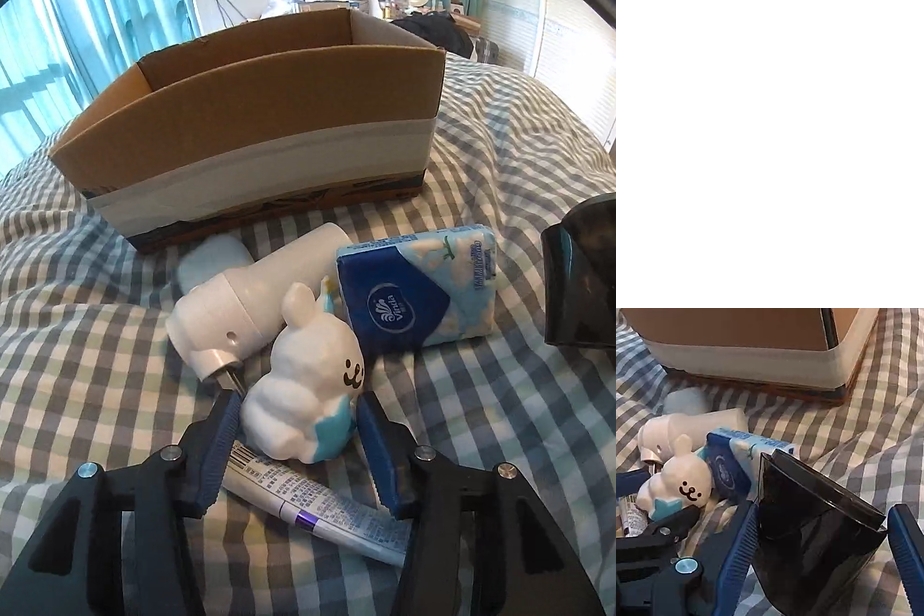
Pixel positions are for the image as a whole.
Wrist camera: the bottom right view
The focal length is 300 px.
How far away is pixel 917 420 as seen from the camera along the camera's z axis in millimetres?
208

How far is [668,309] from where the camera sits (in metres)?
0.213

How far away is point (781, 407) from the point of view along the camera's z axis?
262mm

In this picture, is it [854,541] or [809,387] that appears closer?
[854,541]

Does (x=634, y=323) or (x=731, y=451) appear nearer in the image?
(x=731, y=451)

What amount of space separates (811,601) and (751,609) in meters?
0.037

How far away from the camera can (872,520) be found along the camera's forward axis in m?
0.102

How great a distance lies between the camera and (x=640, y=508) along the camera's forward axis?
21.2 cm

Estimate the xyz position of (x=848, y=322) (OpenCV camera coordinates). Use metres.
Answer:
(0.054, -0.099, 0.193)

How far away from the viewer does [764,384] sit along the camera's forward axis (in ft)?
0.852

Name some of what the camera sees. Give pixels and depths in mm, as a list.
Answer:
- open cardboard box [775,336]: 196 mm
- dark smoky cup [815,552]: 107 mm

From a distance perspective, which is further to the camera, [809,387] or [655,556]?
[809,387]

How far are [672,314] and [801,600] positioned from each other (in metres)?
0.223

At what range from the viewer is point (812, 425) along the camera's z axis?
244 mm

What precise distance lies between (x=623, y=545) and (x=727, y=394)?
18.6cm

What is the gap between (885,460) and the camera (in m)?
0.178

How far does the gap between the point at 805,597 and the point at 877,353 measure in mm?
226

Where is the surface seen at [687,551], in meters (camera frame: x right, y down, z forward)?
(-0.060, 0.063, 0.203)
